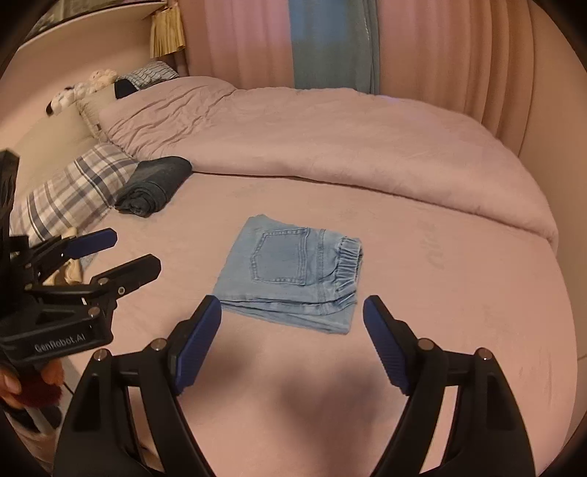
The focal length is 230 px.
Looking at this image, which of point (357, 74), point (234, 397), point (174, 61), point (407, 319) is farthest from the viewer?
point (174, 61)

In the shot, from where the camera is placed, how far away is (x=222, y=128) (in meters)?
0.76

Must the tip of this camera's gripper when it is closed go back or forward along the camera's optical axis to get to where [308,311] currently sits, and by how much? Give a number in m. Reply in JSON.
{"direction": "forward", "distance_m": 0.200}

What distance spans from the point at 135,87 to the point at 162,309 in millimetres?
1337

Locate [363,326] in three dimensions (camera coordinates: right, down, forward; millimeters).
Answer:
(105, 127, 309)

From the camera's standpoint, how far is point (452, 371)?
0.07 m

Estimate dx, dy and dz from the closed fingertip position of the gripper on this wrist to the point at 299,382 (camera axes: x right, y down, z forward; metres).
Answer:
(0.008, 0.153, 0.133)

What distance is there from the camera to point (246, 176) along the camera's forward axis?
618 millimetres

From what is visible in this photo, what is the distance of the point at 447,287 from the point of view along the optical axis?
0.33m

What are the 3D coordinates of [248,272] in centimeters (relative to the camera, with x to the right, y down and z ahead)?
(-7.6, 5.4, 38.5)

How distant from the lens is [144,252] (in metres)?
0.46

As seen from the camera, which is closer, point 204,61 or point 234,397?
point 234,397

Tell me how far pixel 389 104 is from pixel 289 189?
2.155 feet

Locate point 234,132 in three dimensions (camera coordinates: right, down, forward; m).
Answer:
(-0.196, -0.367, 0.697)

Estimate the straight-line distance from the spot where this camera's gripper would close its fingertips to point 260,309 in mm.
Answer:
227

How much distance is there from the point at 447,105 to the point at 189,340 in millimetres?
1296

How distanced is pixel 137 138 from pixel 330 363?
1028 mm

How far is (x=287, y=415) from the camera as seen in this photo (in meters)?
0.23

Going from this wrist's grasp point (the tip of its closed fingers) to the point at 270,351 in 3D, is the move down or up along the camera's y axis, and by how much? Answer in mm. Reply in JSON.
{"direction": "down", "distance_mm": 121}

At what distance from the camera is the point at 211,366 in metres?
0.28

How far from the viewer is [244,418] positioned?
9.00 inches

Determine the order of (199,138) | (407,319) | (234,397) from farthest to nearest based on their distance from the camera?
(199,138)
(407,319)
(234,397)

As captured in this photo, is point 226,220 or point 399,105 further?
point 399,105

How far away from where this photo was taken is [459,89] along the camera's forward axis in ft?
2.29

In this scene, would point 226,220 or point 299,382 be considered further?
point 226,220

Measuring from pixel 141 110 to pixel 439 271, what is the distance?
4.043 feet

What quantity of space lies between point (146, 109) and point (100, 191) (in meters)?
0.48
